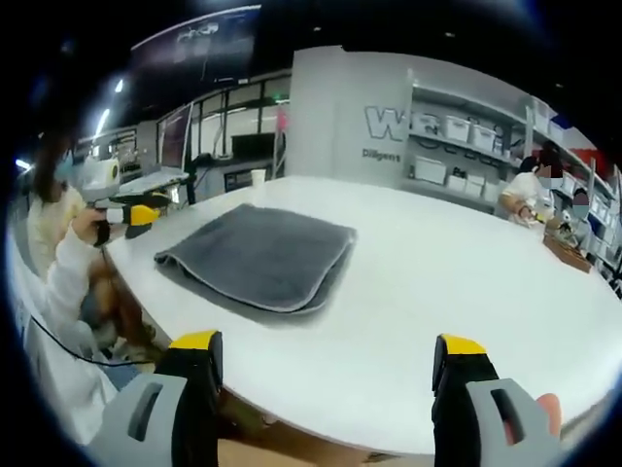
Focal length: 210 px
Between the surface at (241, 116) and the surface at (155, 197), what's the distance?
A: 54 cm
B: 211 cm
C: 107 cm
D: 417 cm
=> D
Judging from the image, how far is the surface at (219, 197) from the surface at (153, 230)?
A: 35 cm
B: 69 cm
=> A
What's the distance to the surface at (219, 197) from the camera position?
A: 76 cm
B: 123 cm
C: 47 cm
=> A
I need to know: is the surface at (310, 100) over 110 cm from the camera?
A: No
B: Yes
=> B
Would the surface at (404, 387) be farther from the viewpoint than the surface at (241, 116)?
A: No
B: Yes
=> A
Compare the depth of the surface at (155, 197) and the surface at (153, 230). Which is farther?
A: the surface at (153, 230)
B: the surface at (155, 197)
=> A
